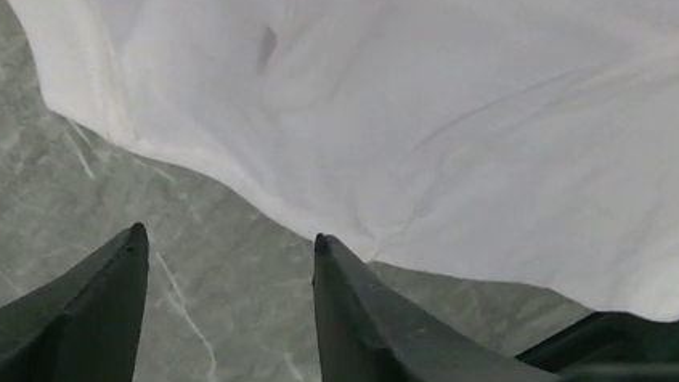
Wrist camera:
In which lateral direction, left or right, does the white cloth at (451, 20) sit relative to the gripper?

right

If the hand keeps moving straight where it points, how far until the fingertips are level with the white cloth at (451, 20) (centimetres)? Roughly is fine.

12

